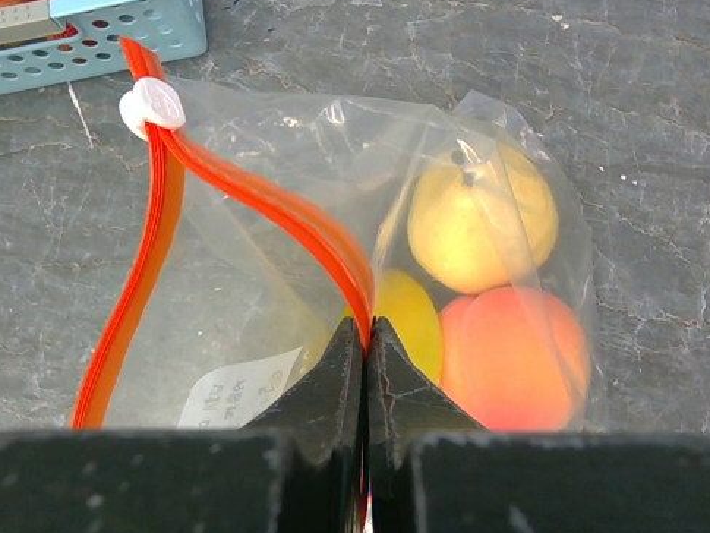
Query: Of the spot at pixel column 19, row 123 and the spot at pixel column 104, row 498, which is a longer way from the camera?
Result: spot at pixel column 19, row 123
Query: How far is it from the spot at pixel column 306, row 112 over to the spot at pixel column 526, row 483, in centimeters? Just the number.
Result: 34.0
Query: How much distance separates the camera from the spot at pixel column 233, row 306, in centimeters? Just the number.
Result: 33.5
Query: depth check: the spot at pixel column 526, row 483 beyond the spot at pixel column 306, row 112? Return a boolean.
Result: false
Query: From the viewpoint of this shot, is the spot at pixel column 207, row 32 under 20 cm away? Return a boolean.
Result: false
